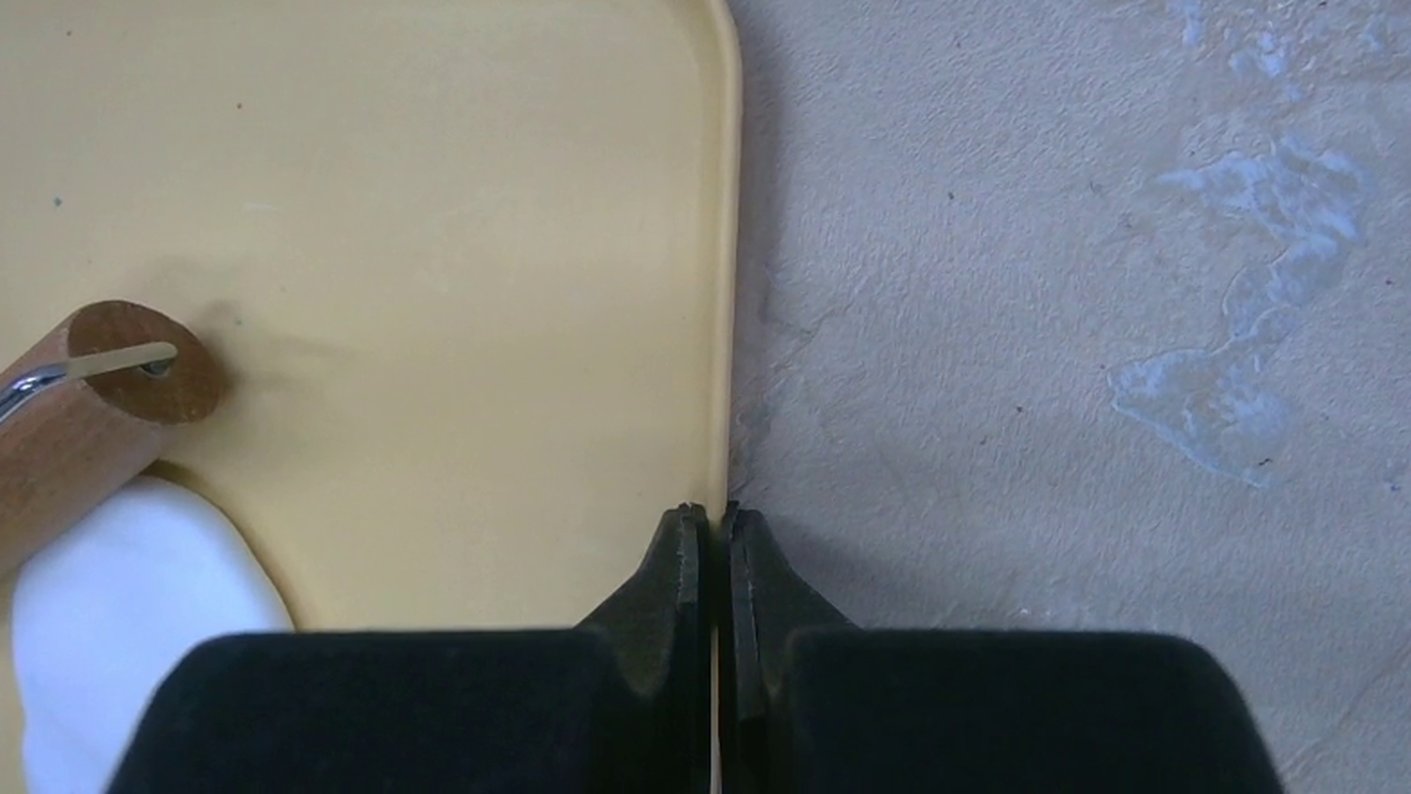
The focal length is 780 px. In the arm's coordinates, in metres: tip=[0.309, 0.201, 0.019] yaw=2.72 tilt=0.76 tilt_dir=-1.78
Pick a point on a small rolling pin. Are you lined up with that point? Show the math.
Small rolling pin: pixel (76, 416)
Where the gripper would land if it went straight down: (724, 504)
Error right in the image ≈ -0.112 m
Error up in the image ≈ 0.019 m
Image right, in the arm's axes = (cos(yaw), sin(yaw)) = (cos(2.72), sin(2.72)) = (-0.912, 0.409)
Image up, in the arm's axes = (-sin(yaw), cos(yaw)) = (-0.409, -0.912)
Move = error right × image right + error up × image up = -0.112 × (-0.912, 0.409) + 0.019 × (-0.409, -0.912) = (0.094, -0.063) m
New position = tip + move = (0.309, 0.201) + (0.094, -0.063) = (0.403, 0.138) m
Distance to move = √(0.094² + (-0.063)²) = 0.113 m
Lined up (within 0.02 m)? 0.113 ≥ 0.02, so no
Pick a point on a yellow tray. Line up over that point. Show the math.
Yellow tray: pixel (362, 144)
Where the gripper would land if it went straight down: (724, 504)
Error right in the image ≈ -0.074 m
Error up in the image ≈ 0.072 m
Image right, in the arm's axes = (cos(yaw), sin(yaw)) = (cos(2.72), sin(2.72)) = (-0.912, 0.409)
Image up, in the arm's axes = (-sin(yaw), cos(yaw)) = (-0.409, -0.912)
Move = error right × image right + error up × image up = -0.074 × (-0.912, 0.409) + 0.072 × (-0.409, -0.912) = (0.038, -0.096) m
New position = tip + move = (0.309, 0.201) + (0.038, -0.096) = (0.347, 0.105) m
Distance to move = √(0.038² + (-0.096)²) = 0.103 m
Lined up already (within 0.02 m)? 0.103 ≥ 0.02, so no
